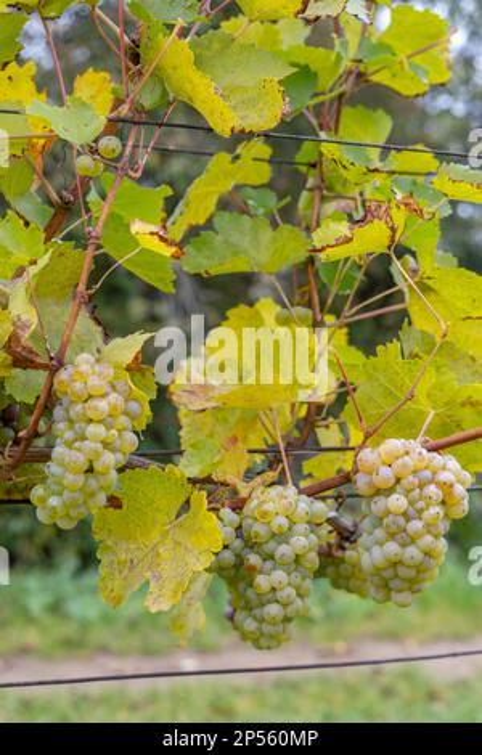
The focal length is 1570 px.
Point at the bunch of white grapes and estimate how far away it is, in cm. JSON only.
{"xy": [87, 440], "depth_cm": 101.6}
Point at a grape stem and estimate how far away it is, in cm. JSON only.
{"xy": [73, 309], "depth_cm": 101.6}
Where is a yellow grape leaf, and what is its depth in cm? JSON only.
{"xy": [155, 537], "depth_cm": 106.8}
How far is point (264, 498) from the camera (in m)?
1.094
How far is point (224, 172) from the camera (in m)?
1.214
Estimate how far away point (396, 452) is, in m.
1.053
